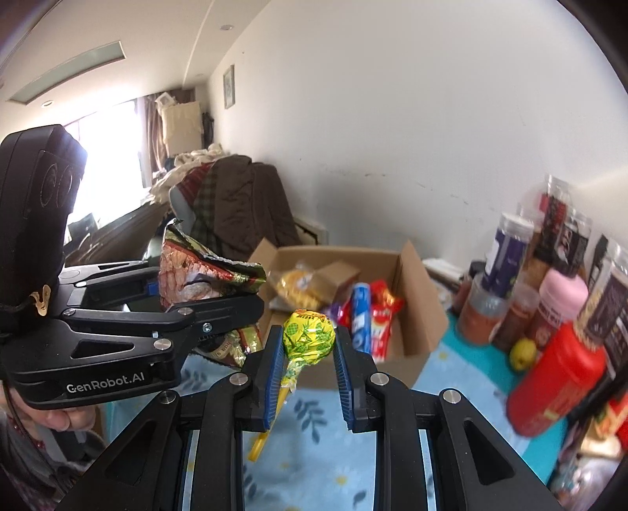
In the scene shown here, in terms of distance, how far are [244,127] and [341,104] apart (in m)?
1.12

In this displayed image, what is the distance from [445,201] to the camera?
518mm

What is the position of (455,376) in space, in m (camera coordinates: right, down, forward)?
(0.221, 0.164, 0.292)

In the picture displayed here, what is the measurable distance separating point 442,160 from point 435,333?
44.8 cm

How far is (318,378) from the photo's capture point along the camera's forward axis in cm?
27.7

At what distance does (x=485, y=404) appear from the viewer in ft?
0.78

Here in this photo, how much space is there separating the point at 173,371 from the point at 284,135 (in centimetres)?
124.5

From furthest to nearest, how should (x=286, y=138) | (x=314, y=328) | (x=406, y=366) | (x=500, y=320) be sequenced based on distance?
1. (x=286, y=138)
2. (x=500, y=320)
3. (x=406, y=366)
4. (x=314, y=328)

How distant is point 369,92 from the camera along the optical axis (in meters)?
0.58

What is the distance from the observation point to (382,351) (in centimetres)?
31.7

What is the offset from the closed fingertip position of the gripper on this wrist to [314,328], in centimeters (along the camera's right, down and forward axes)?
(0.1, -1.0, -2.2)

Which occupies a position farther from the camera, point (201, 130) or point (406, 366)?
point (201, 130)

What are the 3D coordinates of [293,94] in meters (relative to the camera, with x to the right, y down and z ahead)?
(-0.074, -0.803, 0.905)

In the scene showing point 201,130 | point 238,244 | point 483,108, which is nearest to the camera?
point 483,108

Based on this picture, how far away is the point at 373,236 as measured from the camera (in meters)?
0.79

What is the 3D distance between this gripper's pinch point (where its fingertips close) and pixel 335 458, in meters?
0.20

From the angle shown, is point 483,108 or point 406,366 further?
point 483,108

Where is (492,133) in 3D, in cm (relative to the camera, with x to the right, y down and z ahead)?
(38.9, -28.6, 34.3)

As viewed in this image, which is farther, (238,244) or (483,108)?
(238,244)

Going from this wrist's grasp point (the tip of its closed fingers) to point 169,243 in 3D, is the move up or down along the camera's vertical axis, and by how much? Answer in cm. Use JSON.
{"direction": "up", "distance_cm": 5.1}

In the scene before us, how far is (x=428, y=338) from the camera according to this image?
0.26 m

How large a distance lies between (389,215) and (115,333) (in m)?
0.73

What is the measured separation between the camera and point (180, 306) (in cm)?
10.1

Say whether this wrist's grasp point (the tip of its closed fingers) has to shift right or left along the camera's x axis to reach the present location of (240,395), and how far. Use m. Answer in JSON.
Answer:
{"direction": "left", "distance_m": 0.024}

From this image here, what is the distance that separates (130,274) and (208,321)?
7.4 centimetres

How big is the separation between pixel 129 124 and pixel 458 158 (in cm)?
385.4

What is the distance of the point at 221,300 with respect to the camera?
11.3cm
